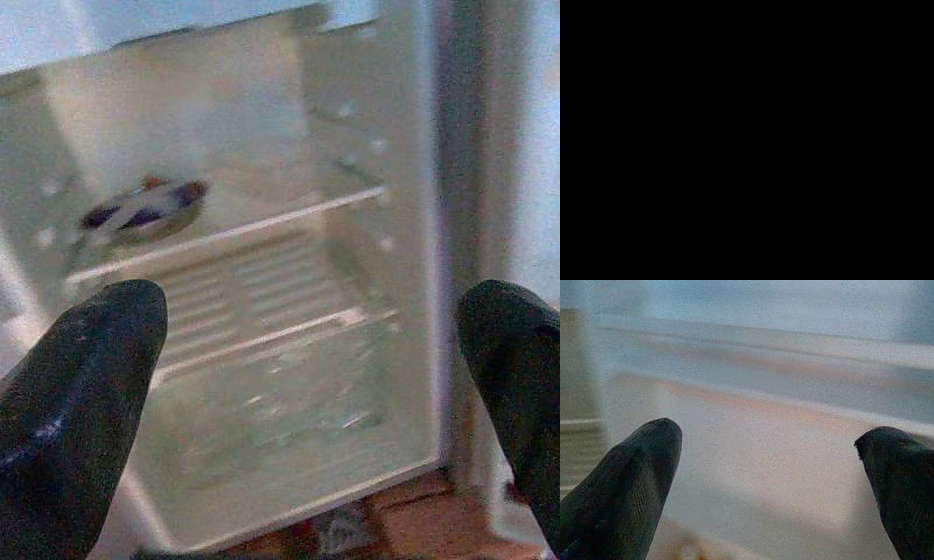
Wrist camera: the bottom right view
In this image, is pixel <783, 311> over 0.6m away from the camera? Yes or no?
no
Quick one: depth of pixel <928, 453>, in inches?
3.0in
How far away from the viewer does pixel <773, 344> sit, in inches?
8.9in
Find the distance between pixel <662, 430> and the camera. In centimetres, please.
9.2cm
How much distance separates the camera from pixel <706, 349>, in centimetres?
26.1cm
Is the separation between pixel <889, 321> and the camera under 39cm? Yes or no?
yes
